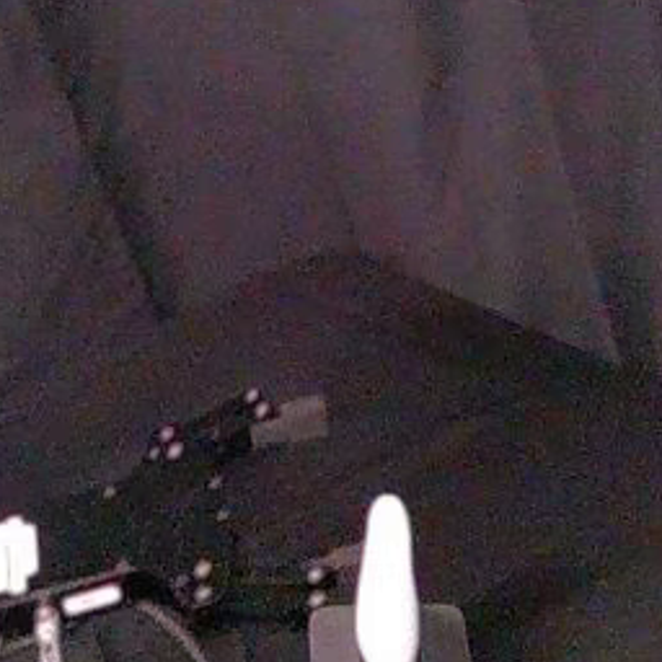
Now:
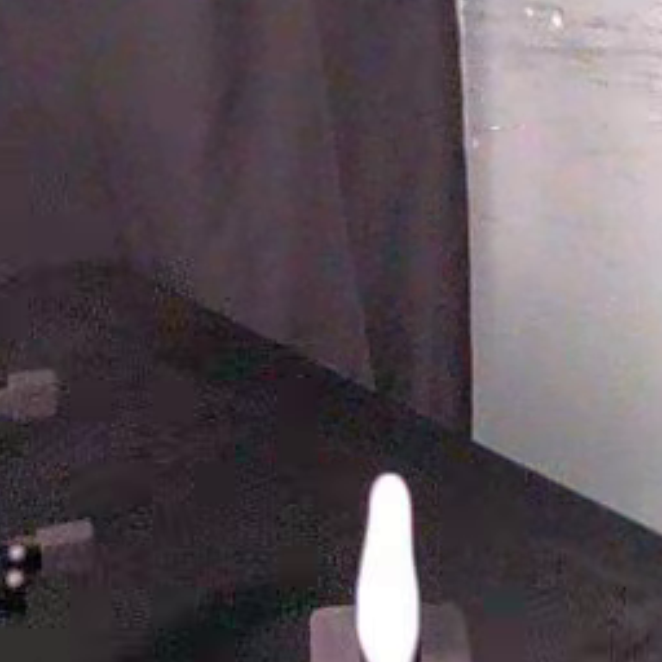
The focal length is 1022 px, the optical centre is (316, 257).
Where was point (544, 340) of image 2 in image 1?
out of view
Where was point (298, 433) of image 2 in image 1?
[551, 415]
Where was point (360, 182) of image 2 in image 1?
[579, 142]
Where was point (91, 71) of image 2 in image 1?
[303, 74]
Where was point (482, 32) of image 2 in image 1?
out of view
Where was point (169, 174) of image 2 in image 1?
[388, 161]
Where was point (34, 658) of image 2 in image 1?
out of view
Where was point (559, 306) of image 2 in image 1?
out of view
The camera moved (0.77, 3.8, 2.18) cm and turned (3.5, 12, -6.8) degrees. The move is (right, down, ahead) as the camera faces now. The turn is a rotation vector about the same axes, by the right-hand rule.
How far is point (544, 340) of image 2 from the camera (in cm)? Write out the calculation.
Same point in image 1: out of view, so can't triangulate
Depth: about 90.7 cm
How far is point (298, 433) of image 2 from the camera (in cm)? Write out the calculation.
Same point in image 1: (551, 415)
Lens distortion: small
With the camera's turn undone = (551, 415) rotated by (-3.5, -12, 6.8) degrees = (311, 489)
Disparity in y = 489 - 433 = 56 px
Pixels from centre = 489 - 257 = 232 px
Depth = (focal length * move down - pixels from centre * move ahead) / disparity = (1022 * 3.8 - 232 * 2.18) / 56 = (3883.6 - 505.76) / 56 = 3377.84 / 56 = 60.3 cm
